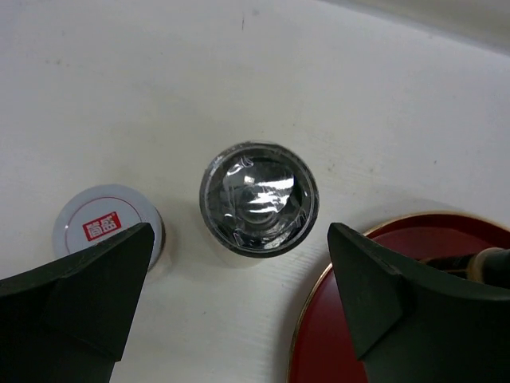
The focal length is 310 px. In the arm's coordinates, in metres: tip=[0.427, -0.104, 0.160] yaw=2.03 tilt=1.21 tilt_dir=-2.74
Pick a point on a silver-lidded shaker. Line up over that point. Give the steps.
Silver-lidded shaker: at (260, 199)
Where the gripper would land: (237, 233)
Error right in the image ≈ 0.011 m
Error up in the image ≈ 0.018 m
Image right, in the arm's axes = (cos(yaw), sin(yaw)) = (cos(2.03), sin(2.03)) = (-0.443, 0.896)
Image up, in the arm's axes = (-sin(yaw), cos(yaw)) = (-0.896, -0.443)
Move = error right · image right + error up · image up = 0.011 · (-0.443, 0.896) + 0.018 · (-0.896, -0.443) = (-0.021, 0.002) m
Target = tip + move = (0.427, -0.104) + (-0.021, 0.002) = (0.406, -0.102) m
Distance to move = √((-0.021)² + 0.002²) = 0.021 m
Lined up to begin with (within 0.02 m)? 0.021 ≥ 0.02, so no
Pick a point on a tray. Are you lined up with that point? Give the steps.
Tray: at (446, 239)
Where the gripper would land: (237, 233)
Error right in the image ≈ 0.219 m
Error up in the image ≈ 0.024 m
Image right, in the arm's axes = (cos(yaw), sin(yaw)) = (cos(2.03), sin(2.03)) = (-0.443, 0.896)
Image up, in the arm's axes = (-sin(yaw), cos(yaw)) = (-0.896, -0.443)
Move = error right · image right + error up · image up = 0.219 · (-0.443, 0.896) + 0.024 · (-0.896, -0.443) = (-0.119, 0.186) m
Target = tip + move = (0.427, -0.104) + (-0.119, 0.186) = (0.308, 0.082) m
Distance to move = √((-0.119)² + 0.186²) = 0.221 m
Lined up (within 0.02 m)? 0.221 ≥ 0.02, so no
